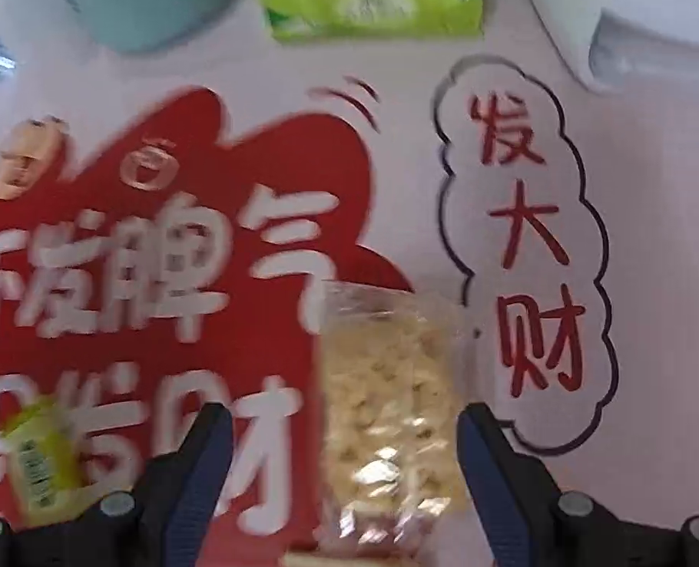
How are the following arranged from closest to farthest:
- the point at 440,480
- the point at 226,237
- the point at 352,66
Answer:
the point at 440,480, the point at 226,237, the point at 352,66

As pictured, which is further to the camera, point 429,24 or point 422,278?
point 429,24

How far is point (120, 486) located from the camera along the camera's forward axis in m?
0.20

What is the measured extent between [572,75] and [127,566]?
310 mm

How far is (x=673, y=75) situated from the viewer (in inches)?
8.57

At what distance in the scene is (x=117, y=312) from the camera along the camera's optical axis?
0.759 ft

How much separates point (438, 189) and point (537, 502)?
0.586ft

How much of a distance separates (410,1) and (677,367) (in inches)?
9.56

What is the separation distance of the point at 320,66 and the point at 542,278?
17.9 centimetres

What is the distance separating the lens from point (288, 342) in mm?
217

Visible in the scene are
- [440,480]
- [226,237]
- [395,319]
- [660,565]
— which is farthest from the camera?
[226,237]

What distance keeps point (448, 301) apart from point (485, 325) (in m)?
0.02

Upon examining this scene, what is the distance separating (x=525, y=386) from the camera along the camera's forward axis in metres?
0.20

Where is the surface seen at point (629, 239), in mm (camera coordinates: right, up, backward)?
(146, 23, -213)

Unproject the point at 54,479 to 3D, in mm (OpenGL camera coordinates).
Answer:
(-151, -100, -190)

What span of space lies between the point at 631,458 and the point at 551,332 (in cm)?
7.4

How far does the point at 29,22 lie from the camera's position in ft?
0.83

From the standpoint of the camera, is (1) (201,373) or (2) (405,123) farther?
(2) (405,123)

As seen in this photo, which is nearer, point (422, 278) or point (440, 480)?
point (440, 480)

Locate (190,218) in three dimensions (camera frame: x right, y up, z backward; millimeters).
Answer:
(-86, 36, -243)

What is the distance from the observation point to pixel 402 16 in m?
0.24

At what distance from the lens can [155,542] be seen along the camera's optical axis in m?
0.07

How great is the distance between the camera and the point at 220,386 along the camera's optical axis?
21.3 centimetres
